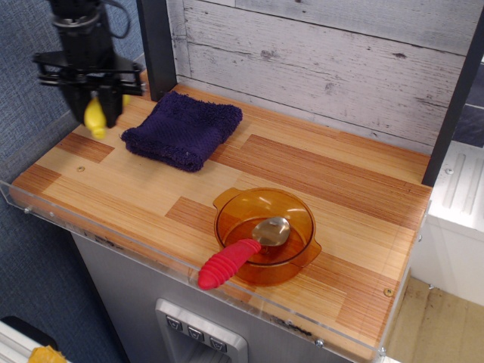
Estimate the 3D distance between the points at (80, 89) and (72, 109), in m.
0.021
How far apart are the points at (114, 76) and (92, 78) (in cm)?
2.6
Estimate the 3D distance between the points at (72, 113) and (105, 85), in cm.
5.3
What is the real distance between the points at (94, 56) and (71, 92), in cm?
4.8
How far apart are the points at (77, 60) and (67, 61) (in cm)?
1.0
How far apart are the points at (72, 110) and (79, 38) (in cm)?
8.1
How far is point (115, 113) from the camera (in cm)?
44.0
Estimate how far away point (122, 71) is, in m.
0.411
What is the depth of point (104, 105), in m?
0.433
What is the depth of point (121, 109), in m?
0.463
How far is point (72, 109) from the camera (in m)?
0.442
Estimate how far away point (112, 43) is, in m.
0.436
